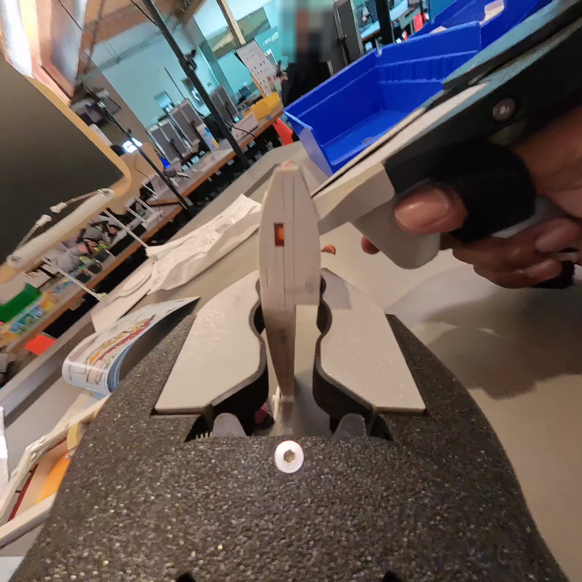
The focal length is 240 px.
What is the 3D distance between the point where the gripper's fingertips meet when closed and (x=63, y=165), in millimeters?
575

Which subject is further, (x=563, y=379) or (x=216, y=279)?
(x=216, y=279)

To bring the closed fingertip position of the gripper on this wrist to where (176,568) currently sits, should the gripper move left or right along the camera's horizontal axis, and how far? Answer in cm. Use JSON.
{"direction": "left", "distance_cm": 1.7}

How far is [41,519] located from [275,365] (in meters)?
0.182

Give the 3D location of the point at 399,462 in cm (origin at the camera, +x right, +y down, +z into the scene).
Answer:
(2.2, 3.4, 4.9)

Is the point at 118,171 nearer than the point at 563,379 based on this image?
No

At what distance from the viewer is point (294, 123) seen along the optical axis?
1.441 feet

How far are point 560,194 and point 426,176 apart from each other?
5.7cm

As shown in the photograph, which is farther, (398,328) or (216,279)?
(216,279)

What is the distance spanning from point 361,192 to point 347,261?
0.555 ft

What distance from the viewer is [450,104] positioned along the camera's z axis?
0.094 m

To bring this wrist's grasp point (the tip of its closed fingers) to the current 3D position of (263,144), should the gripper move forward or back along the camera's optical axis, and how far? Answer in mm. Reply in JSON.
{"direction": "forward", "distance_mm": 1895}

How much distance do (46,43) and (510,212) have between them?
22.023 feet

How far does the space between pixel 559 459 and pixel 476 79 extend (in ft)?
0.564

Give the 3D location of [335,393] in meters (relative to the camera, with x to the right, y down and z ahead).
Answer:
(0.012, 0.029, 0.069)

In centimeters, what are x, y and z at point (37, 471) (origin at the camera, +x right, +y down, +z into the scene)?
(-20.4, 14.5, 19.6)

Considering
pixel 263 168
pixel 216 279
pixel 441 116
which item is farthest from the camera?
pixel 263 168

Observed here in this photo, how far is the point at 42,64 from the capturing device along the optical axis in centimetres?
435.7

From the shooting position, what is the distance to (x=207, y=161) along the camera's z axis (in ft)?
6.648

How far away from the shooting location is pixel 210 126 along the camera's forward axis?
3.511m

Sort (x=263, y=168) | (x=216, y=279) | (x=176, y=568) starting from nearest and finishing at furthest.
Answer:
(x=176, y=568), (x=216, y=279), (x=263, y=168)

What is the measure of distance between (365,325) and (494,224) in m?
0.068

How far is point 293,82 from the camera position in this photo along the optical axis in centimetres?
161.0

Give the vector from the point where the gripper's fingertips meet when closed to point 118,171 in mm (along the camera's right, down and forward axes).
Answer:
(-357, -239, 362)

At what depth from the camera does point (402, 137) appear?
0.106 meters

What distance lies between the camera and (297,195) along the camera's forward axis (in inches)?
3.12

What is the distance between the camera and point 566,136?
84mm
